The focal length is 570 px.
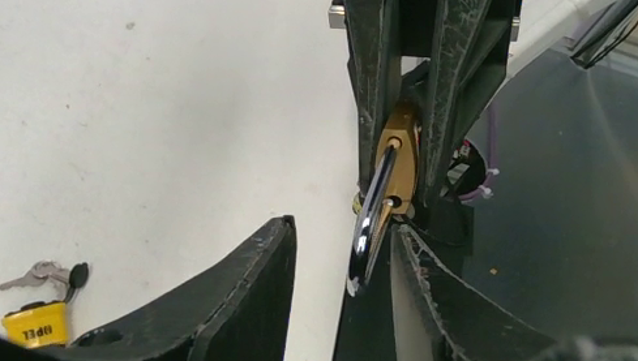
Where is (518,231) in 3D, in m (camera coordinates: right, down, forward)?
(0.245, 0.062, 0.677)

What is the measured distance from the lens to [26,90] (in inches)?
24.97

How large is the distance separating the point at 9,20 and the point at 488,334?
0.734 m

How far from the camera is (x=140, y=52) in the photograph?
2.243 feet

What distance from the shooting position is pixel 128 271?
56.7cm

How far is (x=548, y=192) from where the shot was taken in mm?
716

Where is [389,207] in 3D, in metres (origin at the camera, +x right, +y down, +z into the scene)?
(0.022, 0.009, 0.176)

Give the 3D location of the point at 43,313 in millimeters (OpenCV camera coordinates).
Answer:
(-238, 116, 509)

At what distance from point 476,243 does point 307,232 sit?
202mm

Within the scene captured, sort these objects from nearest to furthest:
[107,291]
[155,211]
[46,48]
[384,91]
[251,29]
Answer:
[384,91] < [107,291] < [155,211] < [46,48] < [251,29]

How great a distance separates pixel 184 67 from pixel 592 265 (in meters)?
0.555

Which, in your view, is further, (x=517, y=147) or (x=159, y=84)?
(x=517, y=147)

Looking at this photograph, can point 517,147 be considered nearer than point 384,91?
No

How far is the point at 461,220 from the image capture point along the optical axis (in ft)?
2.165

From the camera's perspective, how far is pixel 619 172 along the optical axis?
2.472ft

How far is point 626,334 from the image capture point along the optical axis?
0.641 metres

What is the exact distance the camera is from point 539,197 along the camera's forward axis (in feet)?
2.323

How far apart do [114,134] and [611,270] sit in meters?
0.610

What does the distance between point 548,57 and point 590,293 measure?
0.365 m

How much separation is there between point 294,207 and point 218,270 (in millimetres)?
523

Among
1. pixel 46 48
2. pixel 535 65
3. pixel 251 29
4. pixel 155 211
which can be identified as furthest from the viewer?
pixel 535 65

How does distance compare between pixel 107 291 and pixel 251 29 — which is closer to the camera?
pixel 107 291

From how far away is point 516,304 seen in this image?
24.87 inches
